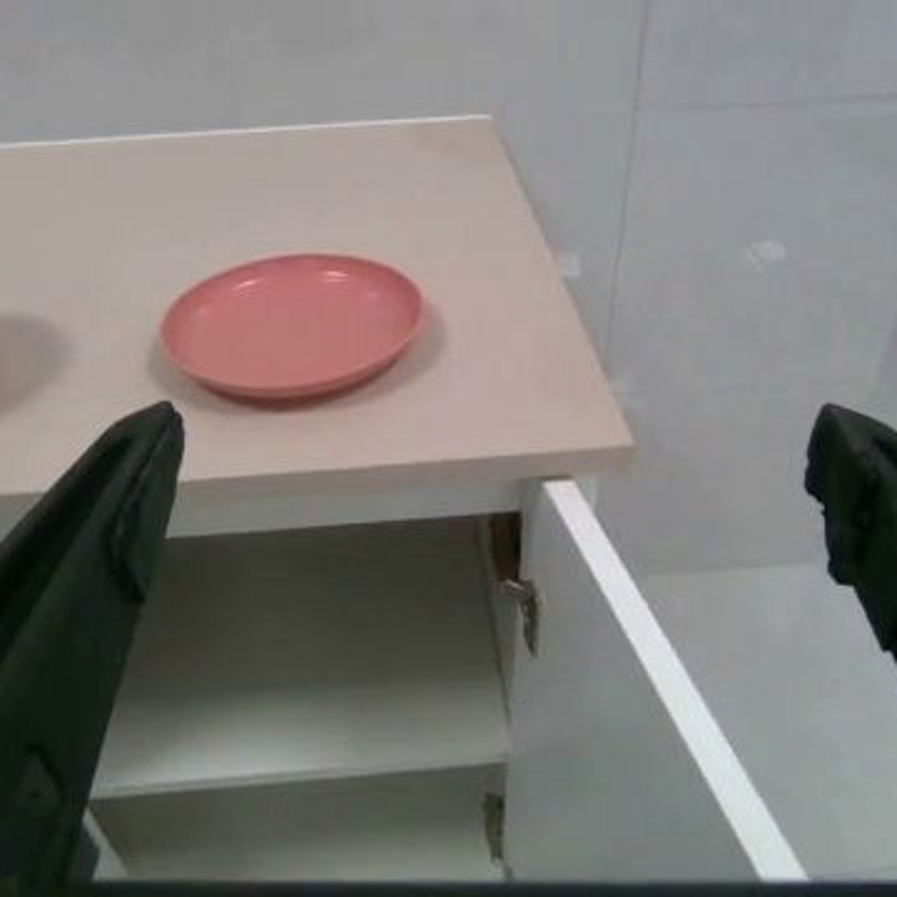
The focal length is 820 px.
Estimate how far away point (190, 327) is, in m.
0.534
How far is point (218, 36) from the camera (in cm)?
81.9
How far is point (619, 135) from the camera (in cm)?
92.3
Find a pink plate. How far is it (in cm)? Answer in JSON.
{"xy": [295, 325], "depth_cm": 54.4}
